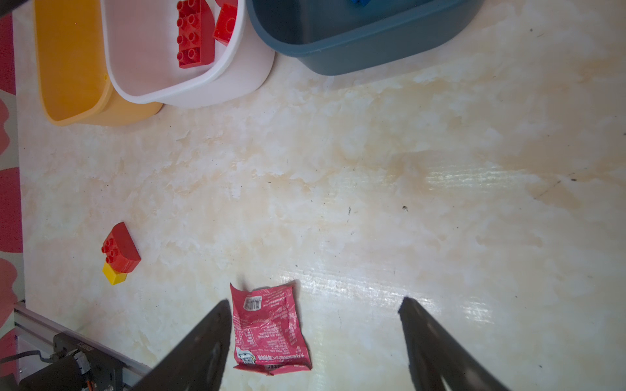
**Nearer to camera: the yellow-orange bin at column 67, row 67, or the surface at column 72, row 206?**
Going with the yellow-orange bin at column 67, row 67.

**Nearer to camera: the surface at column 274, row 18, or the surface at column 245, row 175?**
Going with the surface at column 274, row 18.

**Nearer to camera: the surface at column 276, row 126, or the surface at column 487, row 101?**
Going with the surface at column 487, row 101.

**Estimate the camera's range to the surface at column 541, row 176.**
It's roughly 0.143 metres from the lens.

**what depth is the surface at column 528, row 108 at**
Somewhere near 0.145 metres.

